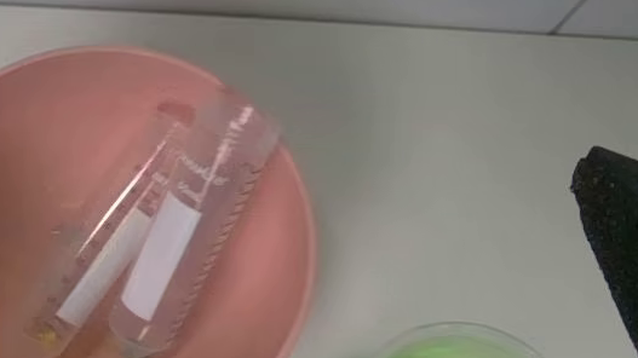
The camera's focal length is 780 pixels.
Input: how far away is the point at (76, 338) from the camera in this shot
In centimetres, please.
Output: 31.1 centimetres.
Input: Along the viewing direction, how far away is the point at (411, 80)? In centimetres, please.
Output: 40.8 centimetres.
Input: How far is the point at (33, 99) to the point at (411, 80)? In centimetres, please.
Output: 19.5 centimetres.
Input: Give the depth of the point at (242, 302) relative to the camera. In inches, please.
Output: 12.0 inches.
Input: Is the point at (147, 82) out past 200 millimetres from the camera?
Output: Yes.
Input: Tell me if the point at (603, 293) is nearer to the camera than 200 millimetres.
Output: No.
